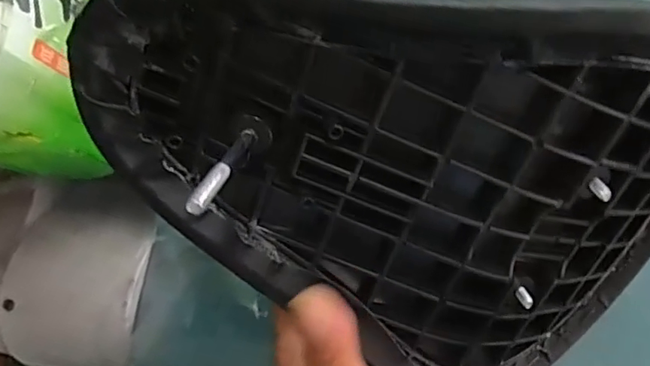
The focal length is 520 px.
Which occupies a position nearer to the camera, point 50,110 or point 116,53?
point 116,53

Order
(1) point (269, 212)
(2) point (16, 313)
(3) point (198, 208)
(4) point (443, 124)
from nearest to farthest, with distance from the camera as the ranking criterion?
(3) point (198, 208) → (4) point (443, 124) → (1) point (269, 212) → (2) point (16, 313)

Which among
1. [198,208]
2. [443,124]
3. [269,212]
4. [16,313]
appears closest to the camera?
[198,208]

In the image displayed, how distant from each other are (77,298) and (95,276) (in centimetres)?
1.6

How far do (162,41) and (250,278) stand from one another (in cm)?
9.2

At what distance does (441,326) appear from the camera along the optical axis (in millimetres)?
223

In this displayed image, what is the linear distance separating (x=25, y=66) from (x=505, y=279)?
0.661 feet

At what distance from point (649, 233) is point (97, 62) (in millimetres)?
241

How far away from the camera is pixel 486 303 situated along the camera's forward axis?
0.21 metres

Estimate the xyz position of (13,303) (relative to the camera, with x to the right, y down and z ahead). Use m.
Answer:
(-0.162, 0.065, 0.316)

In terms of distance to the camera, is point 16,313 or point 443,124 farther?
point 16,313

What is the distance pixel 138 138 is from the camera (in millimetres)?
209

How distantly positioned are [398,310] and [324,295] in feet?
0.14

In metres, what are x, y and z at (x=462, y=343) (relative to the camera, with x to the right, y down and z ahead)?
(0.063, 0.072, 0.227)

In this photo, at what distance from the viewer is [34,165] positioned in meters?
0.28

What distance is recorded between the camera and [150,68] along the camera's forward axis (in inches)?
7.55

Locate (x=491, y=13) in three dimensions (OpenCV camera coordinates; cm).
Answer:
(5.1, -5.2, 15.4)

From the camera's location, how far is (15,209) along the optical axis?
33.7 cm

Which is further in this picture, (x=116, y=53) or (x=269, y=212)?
(x=269, y=212)

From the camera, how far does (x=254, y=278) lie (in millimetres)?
214

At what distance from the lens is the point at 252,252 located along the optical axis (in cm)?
21.6

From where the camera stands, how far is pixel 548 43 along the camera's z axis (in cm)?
15.4

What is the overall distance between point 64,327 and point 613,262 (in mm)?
298
